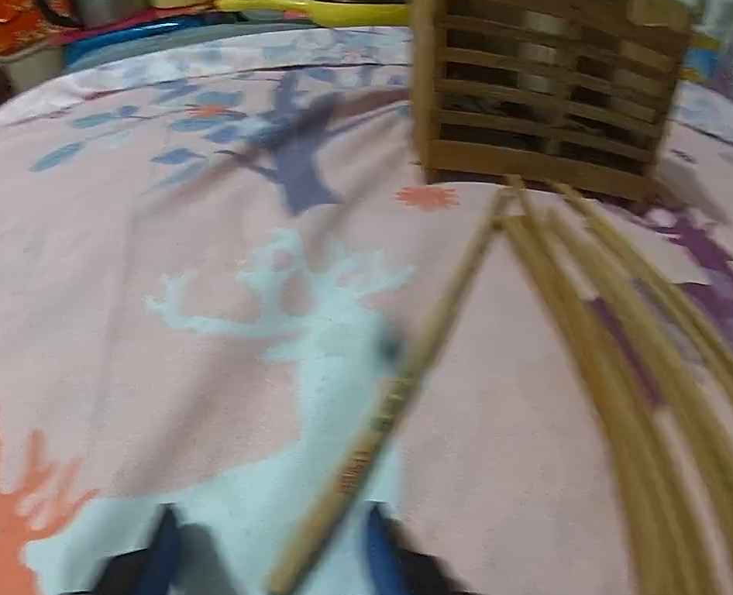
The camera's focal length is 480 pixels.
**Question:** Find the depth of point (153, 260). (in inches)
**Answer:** Approximately 7.3 inches

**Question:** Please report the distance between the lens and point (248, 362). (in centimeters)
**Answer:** Approximately 15.1 centimeters

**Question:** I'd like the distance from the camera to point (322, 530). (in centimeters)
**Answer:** Approximately 11.4 centimeters

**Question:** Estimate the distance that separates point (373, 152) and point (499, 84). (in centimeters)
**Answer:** Approximately 8.3 centimeters

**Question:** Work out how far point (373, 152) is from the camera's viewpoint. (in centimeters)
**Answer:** Approximately 26.4 centimeters

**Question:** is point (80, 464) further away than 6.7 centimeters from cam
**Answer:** Yes

